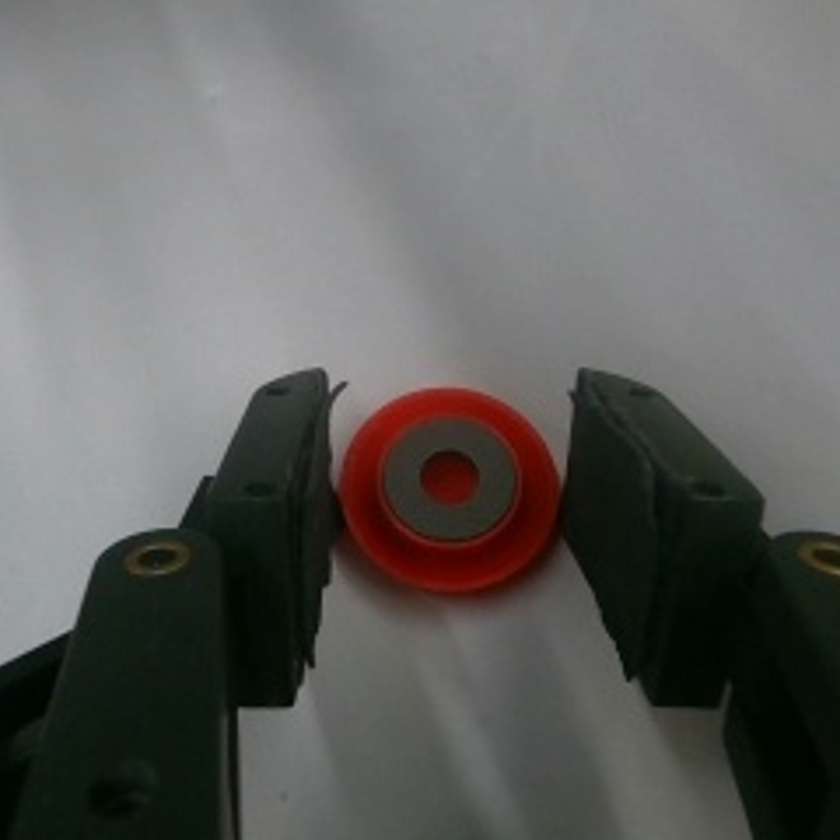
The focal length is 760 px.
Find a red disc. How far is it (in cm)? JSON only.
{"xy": [435, 565], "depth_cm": 10.0}
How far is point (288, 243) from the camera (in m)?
0.130
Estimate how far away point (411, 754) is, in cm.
9.4
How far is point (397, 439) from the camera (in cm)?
9.2
